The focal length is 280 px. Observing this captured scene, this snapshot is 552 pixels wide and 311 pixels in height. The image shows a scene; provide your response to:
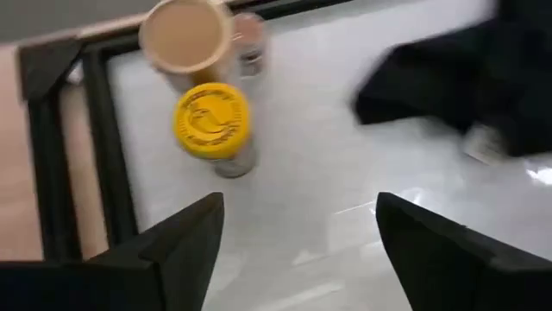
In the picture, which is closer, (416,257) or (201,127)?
(416,257)

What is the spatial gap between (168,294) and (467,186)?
30.8 centimetres

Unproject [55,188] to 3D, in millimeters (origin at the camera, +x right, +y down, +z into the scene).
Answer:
(-213, 30, 264)

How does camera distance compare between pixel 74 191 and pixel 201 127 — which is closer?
pixel 201 127

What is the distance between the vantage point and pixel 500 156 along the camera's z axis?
285 millimetres

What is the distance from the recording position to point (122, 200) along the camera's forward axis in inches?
10.69

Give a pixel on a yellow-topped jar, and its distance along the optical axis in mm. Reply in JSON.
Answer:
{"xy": [211, 121], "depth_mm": 171}

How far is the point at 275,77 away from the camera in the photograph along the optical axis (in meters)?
0.303

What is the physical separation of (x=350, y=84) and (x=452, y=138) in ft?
0.395

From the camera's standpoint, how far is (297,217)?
27.5cm

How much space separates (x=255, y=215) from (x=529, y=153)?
0.278m

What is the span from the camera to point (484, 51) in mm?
268

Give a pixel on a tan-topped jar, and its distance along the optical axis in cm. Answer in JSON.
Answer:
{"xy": [185, 34], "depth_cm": 18.4}

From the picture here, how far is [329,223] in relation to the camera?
274 millimetres

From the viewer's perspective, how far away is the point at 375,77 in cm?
28.3

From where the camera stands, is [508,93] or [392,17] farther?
[392,17]

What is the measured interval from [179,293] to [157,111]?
263 mm

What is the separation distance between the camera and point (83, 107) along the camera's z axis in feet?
0.955

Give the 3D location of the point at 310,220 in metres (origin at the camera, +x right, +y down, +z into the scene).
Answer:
(0.032, 0.062, 0.275)

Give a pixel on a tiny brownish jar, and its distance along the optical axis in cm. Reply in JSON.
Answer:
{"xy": [249, 39], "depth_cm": 25.4}
